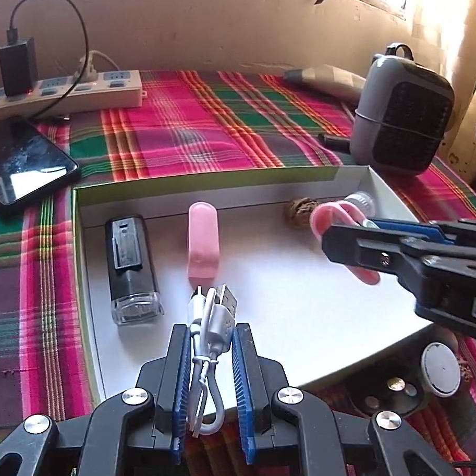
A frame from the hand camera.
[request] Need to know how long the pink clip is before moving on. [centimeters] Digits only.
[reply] 5.2
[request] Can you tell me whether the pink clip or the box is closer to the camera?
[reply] pink clip
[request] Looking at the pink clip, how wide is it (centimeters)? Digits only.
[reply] 1.8
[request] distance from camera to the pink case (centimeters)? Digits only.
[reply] 14.9
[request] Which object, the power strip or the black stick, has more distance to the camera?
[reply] power strip
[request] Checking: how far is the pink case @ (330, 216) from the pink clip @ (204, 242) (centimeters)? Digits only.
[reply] 7.2
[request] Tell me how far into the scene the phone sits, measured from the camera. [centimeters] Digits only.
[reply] 23.3
